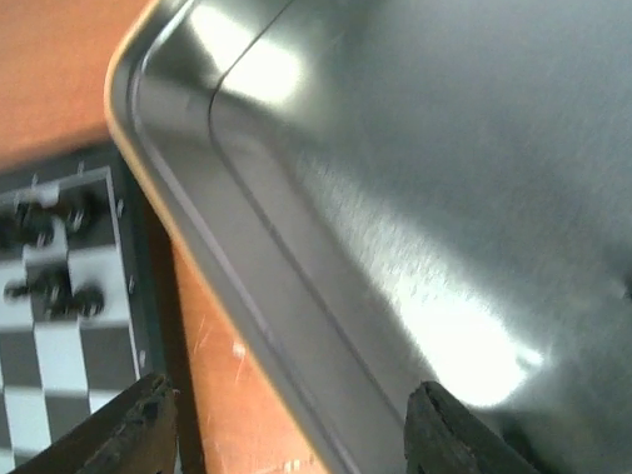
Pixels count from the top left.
Point to a tin. (Use None if it's out of view.)
Answer: (416,159)
The point at (508,339) from the point at (477,120), distance? Give it in centimeters.
Answer: 6.8
How far off is the point at (561,129) from whoever took this picture? Give it in centimeters.
Answer: 14.4
